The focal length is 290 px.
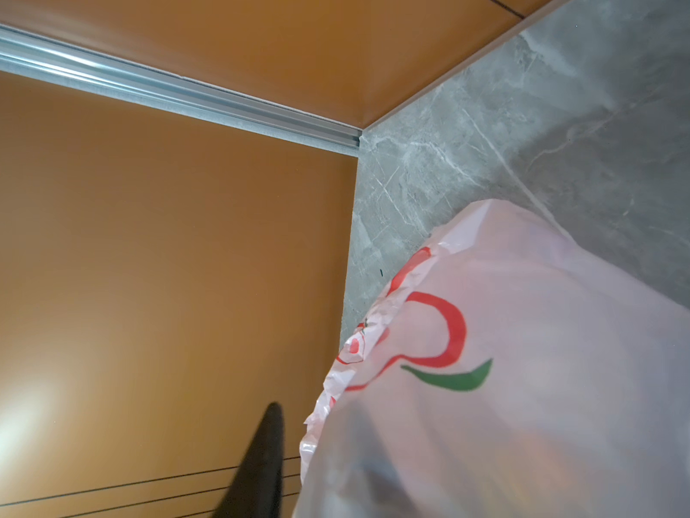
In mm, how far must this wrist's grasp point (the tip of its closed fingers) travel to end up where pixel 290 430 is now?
581

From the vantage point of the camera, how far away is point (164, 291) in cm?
47.8

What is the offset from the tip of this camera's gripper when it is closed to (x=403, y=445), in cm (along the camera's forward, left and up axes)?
(7.0, -4.1, -4.8)

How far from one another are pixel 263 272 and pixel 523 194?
1.404ft

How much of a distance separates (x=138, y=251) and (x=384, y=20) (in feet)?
1.552

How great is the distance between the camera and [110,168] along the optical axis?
431mm

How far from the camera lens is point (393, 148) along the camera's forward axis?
44.6 centimetres

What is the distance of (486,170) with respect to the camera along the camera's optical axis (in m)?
0.299

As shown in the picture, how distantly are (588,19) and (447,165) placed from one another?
0.486ft

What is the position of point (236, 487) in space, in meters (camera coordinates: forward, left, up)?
(0.062, 0.024, -0.046)

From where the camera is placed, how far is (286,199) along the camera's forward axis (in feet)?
1.837

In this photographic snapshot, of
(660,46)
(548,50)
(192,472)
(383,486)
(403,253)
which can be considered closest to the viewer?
(383,486)

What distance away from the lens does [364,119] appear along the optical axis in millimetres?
537

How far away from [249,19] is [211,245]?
32.8 centimetres

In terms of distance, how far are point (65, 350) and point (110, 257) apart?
0.150 metres

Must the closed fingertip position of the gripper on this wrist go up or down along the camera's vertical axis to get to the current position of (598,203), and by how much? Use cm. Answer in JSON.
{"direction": "up", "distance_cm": 8.5}

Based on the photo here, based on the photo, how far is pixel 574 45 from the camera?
0.239 meters

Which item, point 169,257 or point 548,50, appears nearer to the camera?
point 548,50

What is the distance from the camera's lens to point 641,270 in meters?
0.197

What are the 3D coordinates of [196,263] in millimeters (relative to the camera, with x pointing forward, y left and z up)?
(497, 267, -7)

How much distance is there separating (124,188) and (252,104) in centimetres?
25.2

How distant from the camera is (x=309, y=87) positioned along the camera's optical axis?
1.488ft

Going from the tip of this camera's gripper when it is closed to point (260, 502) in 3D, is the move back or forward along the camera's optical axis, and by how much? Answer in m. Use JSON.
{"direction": "back", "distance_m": 0.037}

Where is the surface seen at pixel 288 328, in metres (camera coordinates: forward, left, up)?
(0.577, 0.116, -0.129)

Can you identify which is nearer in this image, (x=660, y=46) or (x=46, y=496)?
(x=660, y=46)

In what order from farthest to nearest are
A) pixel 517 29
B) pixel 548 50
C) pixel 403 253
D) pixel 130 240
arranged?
pixel 130 240 > pixel 403 253 > pixel 517 29 > pixel 548 50

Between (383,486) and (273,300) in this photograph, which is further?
(273,300)
